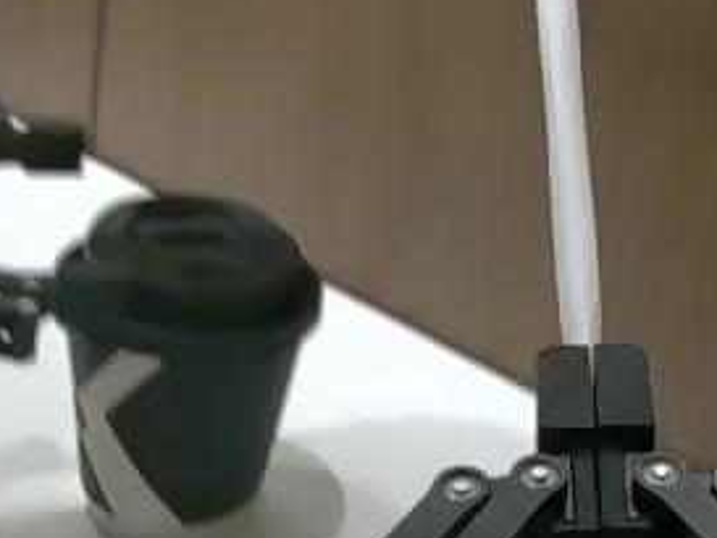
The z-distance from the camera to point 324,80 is 22.5 in.
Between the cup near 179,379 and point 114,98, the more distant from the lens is point 114,98.
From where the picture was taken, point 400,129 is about 21.3 in away.
